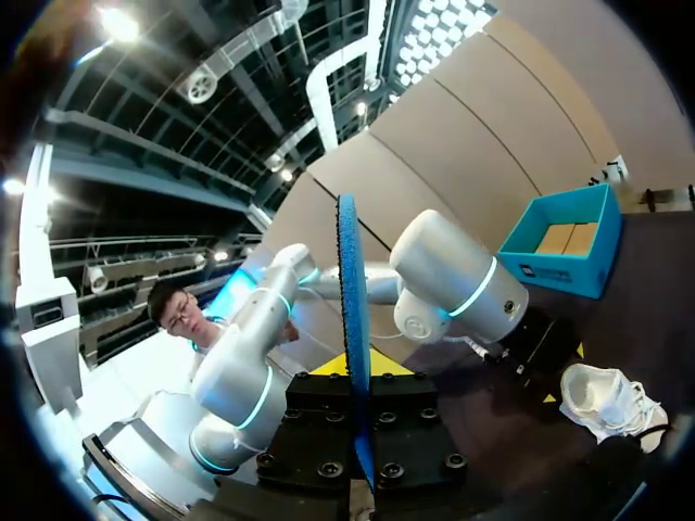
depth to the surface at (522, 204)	162.7 cm
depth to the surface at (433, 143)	165.0 cm
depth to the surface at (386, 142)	174.6 cm
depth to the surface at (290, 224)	174.1 cm
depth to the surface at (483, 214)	176.0 cm
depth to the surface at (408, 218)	169.1 cm
